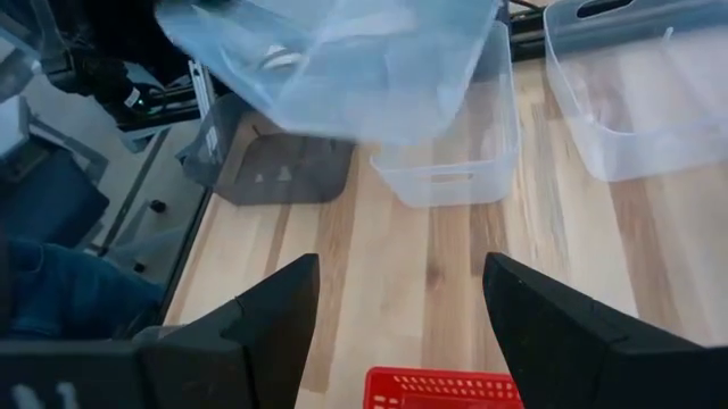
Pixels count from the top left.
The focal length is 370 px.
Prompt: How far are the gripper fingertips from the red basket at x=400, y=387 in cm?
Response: 23.1

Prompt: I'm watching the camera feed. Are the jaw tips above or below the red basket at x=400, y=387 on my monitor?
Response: above

